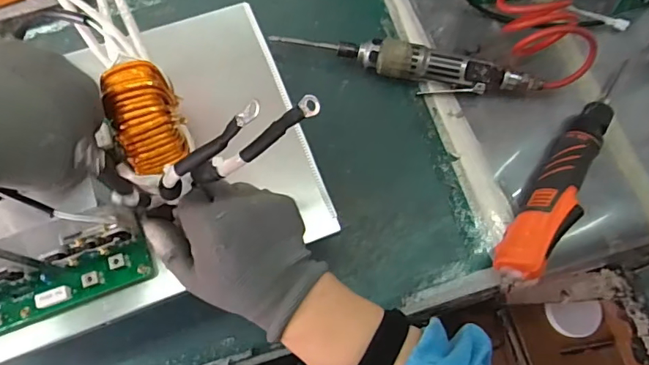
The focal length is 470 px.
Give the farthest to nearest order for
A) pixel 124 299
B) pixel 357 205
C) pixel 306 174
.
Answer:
pixel 357 205
pixel 124 299
pixel 306 174

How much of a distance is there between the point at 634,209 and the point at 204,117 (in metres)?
0.477

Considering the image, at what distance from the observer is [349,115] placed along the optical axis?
56.5cm

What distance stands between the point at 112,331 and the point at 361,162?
324 millimetres

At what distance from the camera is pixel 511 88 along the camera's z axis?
0.546 meters

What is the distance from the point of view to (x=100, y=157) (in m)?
0.228

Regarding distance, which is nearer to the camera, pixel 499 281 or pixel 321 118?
pixel 499 281

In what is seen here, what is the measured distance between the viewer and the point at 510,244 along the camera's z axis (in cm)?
48.7

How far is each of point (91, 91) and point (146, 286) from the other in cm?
24.0

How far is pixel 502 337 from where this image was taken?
906 millimetres

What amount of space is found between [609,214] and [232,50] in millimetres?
444

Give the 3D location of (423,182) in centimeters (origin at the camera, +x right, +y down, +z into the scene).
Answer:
(11.3, 0.0, 53.8)

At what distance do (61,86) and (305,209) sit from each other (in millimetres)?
207

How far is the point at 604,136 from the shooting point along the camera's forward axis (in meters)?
0.528

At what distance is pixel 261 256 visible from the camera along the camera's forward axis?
0.333 m

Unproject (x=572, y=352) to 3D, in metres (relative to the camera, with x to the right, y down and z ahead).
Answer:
(0.469, 0.322, 0.897)

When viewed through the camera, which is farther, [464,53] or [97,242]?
[464,53]

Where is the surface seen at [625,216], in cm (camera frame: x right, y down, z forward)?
(33.4, 3.8, 52.6)

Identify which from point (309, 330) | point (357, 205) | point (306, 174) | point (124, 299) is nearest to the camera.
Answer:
point (309, 330)

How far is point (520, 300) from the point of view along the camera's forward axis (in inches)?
29.95

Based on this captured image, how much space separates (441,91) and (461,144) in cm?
6.8

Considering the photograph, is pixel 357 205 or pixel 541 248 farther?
pixel 357 205

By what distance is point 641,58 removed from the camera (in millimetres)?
616
